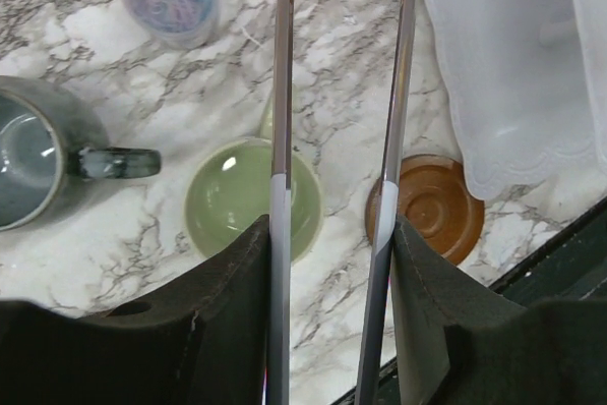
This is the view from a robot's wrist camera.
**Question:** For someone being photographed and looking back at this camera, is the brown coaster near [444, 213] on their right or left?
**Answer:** Left.

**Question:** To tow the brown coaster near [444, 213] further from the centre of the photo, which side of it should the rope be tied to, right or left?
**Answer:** Right.

